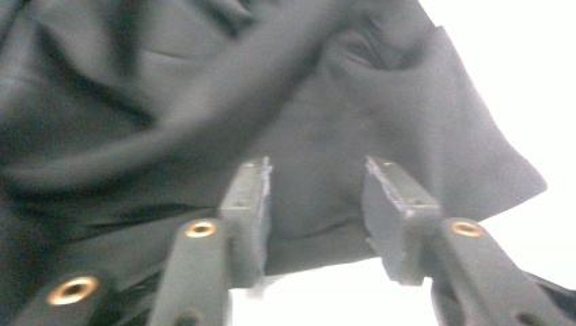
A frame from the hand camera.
the cloth seen at [205, 102] depth estimate: 12.7 centimeters
pixel [409, 144] behind pixel [420, 197] (depth): 6.3 centimeters
pixel [518, 64] depth estimate: 19.1 centimeters
sensor-to-pixel [387, 59] distance: 17.5 centimeters
pixel [569, 135] depth from viewpoint: 16.6 centimeters
pixel [182, 42] camera depth: 16.0 centimeters
distance camera to pixel [545, 122]: 16.8 centimeters
